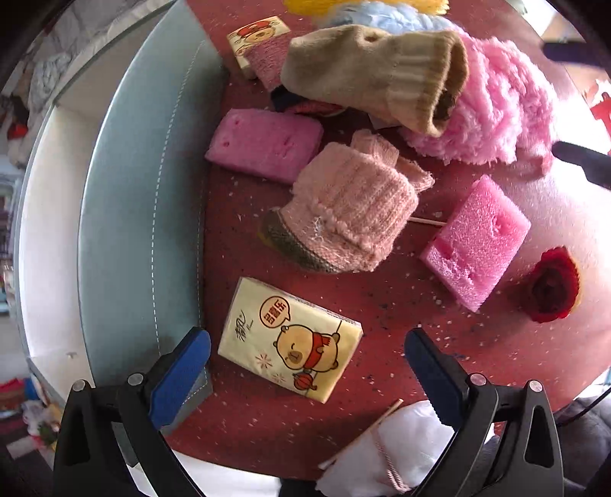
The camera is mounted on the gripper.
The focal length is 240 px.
Report the depth value at the surface at 146,175.
(a) 0.182 m (b) 0.327 m

a

How far away from the viewer does the surface at 131,412 sit?
(a) 0.020 m (b) 0.014 m (c) 0.029 m (d) 0.042 m

d

Depth to the surface at 112,183, please.
(a) 0.274 m (b) 0.142 m

b

How far from the camera would you say the surface at 162,85 is?
(a) 0.038 m (b) 0.080 m (c) 0.170 m (d) 0.361 m

c

Find the distance between the surface at 461,398 and the camera.
(a) 0.100 m (b) 0.187 m (c) 0.054 m

c

